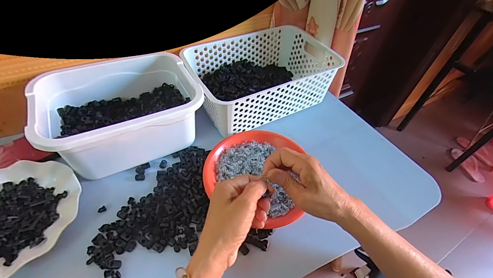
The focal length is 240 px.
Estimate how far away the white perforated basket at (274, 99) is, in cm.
54.9
